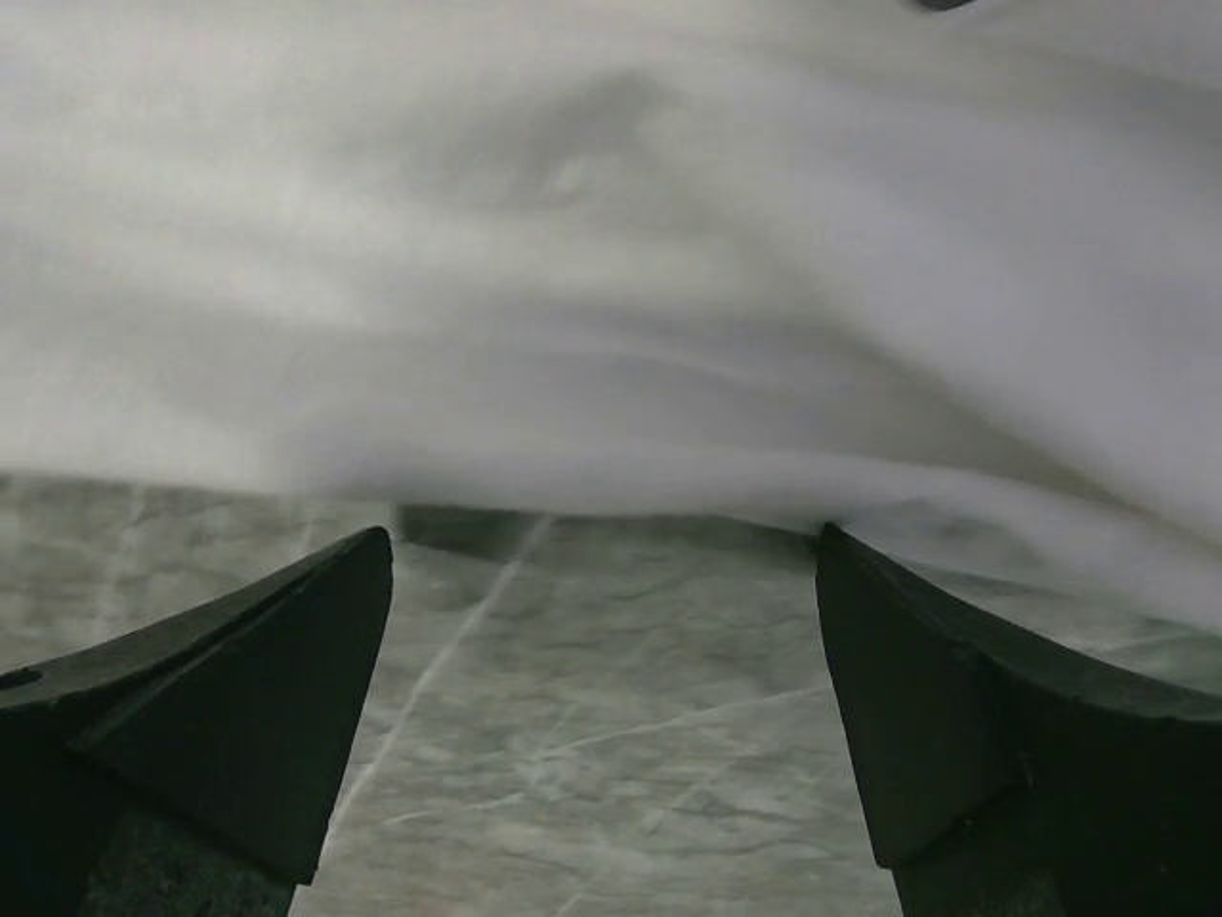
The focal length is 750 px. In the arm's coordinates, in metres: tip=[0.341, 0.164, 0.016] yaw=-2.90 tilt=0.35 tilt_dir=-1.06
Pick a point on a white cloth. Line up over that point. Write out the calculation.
White cloth: pixel (867, 266)
Where the gripper would land: (602, 535)
Offset right in the image ≈ 0.044 m
Offset up in the image ≈ 0.056 m
Image right, in the arm's axes = (cos(yaw), sin(yaw)) = (cos(-2.90), sin(-2.90)) = (-0.971, -0.239)
Image up, in the arm's axes = (-sin(yaw), cos(yaw)) = (0.239, -0.971)
Move = offset right × image right + offset up × image up = 0.044 × (-0.971, -0.239) + 0.056 × (0.239, -0.971) = (-0.029, -0.065) m
Goal = tip + move = (0.341, 0.164) + (-0.029, -0.065) = (0.312, 0.099) m
Length of the move = √((-0.029)² + (-0.065)²) = 0.071 m
Lined up already (within 0.02 m)? 0.071 ≥ 0.02, so no
